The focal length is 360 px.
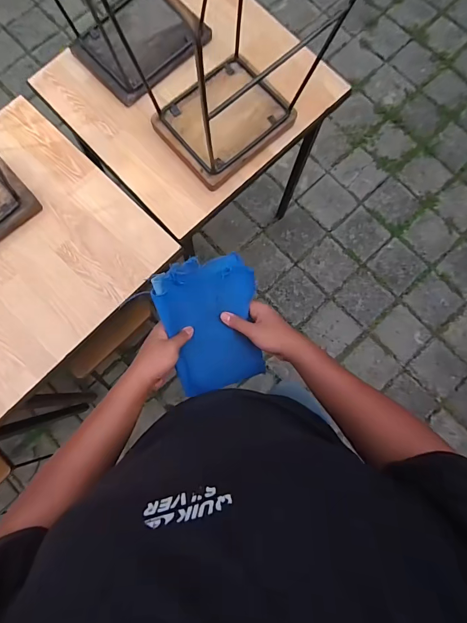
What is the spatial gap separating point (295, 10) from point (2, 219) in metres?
1.952

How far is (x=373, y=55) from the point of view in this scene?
1927 millimetres

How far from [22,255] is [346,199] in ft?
4.669

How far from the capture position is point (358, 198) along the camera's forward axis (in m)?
1.774

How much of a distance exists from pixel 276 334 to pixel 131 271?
43.8cm

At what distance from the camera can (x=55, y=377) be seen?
1458 mm

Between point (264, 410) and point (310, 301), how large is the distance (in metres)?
1.227

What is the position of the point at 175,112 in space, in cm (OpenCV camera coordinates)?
(-14.7, -49.2, 90.3)

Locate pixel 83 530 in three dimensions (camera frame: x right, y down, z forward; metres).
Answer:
(-0.125, 0.182, 0.286)

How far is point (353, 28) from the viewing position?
6.781 ft

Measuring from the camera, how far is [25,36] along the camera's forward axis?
2.009 metres

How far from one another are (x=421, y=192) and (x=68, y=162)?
159.7cm

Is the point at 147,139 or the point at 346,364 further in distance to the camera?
the point at 346,364

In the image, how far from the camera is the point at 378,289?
5.507 ft

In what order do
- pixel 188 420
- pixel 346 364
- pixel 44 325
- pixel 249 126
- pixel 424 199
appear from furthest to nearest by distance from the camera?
pixel 424 199
pixel 346 364
pixel 249 126
pixel 44 325
pixel 188 420

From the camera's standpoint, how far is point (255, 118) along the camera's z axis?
0.913m

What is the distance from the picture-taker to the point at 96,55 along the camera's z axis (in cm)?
92.0

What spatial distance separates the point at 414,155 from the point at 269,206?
75.3 centimetres

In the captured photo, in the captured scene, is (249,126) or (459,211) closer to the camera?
(249,126)

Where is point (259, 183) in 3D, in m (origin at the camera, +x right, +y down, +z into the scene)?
(0.116, -0.602, 1.733)

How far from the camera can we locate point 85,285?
0.841 meters

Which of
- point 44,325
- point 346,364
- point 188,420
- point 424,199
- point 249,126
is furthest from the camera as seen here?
point 424,199

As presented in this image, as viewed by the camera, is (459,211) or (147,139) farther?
(459,211)
